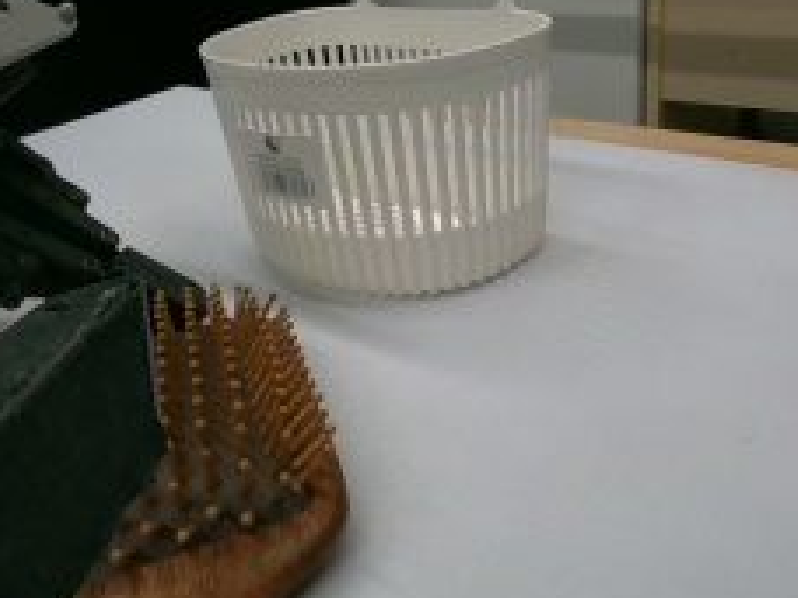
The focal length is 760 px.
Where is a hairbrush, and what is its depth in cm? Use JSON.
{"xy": [232, 445], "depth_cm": 20.6}
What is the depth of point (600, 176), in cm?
42.8
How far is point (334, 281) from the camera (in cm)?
32.5
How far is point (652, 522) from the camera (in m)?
0.204
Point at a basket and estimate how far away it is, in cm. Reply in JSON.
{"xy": [390, 169], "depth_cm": 29.6}
